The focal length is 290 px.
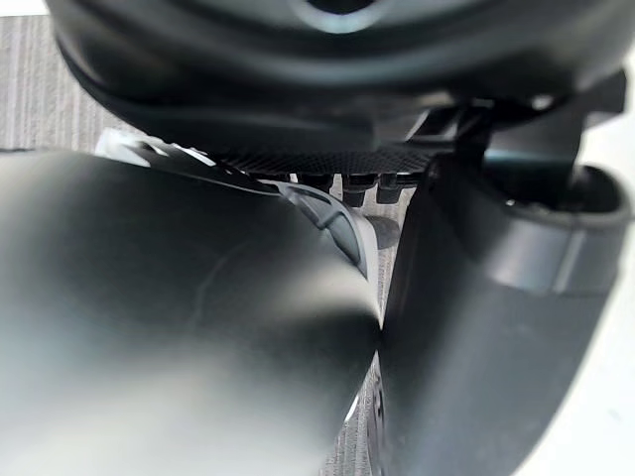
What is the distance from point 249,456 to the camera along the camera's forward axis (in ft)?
0.184

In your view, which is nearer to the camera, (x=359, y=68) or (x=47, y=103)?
(x=359, y=68)

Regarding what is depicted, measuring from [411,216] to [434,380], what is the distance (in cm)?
3.4

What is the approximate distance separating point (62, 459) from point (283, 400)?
3.5cm

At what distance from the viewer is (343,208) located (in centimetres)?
11.9

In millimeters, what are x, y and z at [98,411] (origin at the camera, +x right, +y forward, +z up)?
(-34, 44, -23)

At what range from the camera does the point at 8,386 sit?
3.8cm

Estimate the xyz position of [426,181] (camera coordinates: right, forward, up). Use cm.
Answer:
(1.9, 6.0, 1.5)

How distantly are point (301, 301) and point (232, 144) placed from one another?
1.56 inches

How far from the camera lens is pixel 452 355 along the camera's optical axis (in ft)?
0.170

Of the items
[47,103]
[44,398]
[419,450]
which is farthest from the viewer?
[47,103]

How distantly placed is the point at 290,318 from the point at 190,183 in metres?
0.039

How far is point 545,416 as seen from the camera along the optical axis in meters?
0.051

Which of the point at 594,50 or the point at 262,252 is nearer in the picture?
the point at 594,50

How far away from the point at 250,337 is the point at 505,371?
0.153ft

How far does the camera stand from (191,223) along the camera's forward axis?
63 millimetres

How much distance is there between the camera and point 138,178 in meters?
0.063

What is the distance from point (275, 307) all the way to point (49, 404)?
38 mm

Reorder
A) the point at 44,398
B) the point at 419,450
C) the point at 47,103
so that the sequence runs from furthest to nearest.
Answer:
the point at 47,103 > the point at 419,450 > the point at 44,398

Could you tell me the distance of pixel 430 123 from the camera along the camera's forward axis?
0.056 m

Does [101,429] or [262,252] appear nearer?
[101,429]

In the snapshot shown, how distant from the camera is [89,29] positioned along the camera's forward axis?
4.4 centimetres

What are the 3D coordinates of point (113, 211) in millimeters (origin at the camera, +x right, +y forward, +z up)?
(-41, 56, 8)
